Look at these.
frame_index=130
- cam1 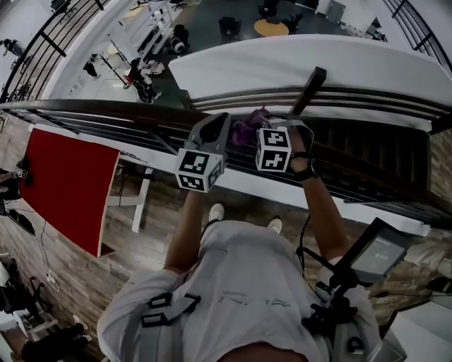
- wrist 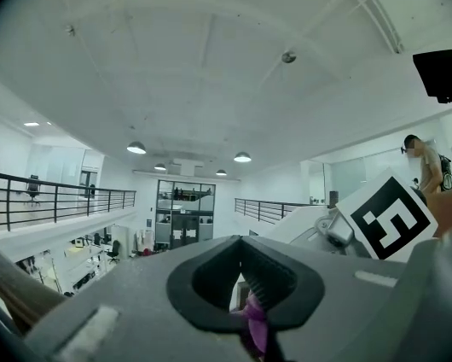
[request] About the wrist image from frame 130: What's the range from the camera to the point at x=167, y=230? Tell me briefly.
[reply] Around 6.67 meters.
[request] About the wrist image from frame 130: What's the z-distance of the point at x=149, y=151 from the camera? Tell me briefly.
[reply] 5.98 meters.
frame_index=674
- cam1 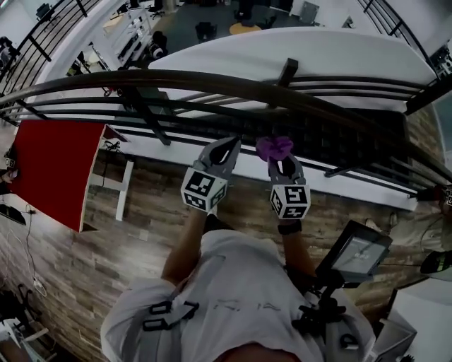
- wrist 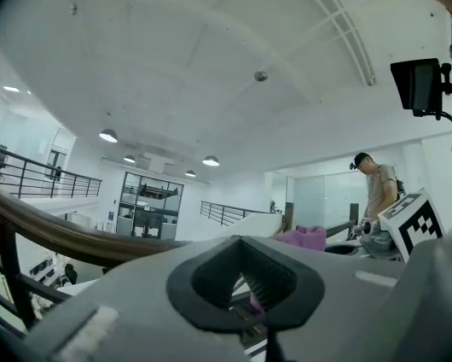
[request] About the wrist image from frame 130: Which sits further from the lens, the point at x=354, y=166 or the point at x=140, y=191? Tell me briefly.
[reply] the point at x=140, y=191
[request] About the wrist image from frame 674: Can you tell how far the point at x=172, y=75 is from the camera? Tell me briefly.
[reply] 2.22 meters, roughly.
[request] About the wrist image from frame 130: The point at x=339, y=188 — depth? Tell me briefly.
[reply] About 3.23 meters.
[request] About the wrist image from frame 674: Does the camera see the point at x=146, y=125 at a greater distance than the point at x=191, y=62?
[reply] Yes
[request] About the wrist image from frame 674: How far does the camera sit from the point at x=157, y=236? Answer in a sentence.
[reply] The camera is 6.51 meters from the point at x=157, y=236.
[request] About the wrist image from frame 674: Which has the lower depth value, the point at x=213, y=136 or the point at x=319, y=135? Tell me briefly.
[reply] The point at x=319, y=135, I think.
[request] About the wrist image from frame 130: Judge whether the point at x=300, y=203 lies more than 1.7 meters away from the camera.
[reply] Yes
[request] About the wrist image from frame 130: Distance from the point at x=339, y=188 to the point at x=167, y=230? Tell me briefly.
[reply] Close to 8.05 meters.
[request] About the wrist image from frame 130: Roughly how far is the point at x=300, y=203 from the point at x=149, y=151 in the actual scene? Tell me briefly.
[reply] Estimated: 6.86 meters.
